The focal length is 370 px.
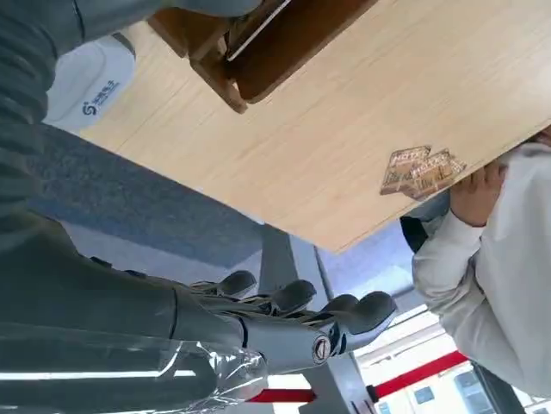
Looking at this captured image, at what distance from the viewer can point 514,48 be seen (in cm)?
36.0

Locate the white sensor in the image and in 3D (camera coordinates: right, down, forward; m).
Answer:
[91,78], at (-0.124, -0.087, 0.258)

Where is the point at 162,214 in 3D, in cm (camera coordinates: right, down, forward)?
(-49.4, 3.2, 165.6)

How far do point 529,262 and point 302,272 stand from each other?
0.789 m

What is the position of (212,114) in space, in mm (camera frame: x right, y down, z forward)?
(-57, -84, 342)

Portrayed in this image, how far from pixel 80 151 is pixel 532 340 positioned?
1405 mm

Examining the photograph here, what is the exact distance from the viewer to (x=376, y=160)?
1.503ft

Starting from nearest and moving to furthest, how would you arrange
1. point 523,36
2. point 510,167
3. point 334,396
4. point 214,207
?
1. point 523,36
2. point 510,167
3. point 334,396
4. point 214,207

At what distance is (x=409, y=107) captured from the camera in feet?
1.300

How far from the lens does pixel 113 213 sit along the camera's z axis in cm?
158.1

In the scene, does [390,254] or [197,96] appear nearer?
[197,96]

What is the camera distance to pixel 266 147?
1.289 feet

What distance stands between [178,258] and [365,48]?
179.1 centimetres

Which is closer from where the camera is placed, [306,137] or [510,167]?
[306,137]

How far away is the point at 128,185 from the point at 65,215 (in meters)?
0.306

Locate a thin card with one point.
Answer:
(256, 27)

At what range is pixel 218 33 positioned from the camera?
157 mm

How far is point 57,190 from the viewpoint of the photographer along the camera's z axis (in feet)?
4.656

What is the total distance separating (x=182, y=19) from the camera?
0.589ft
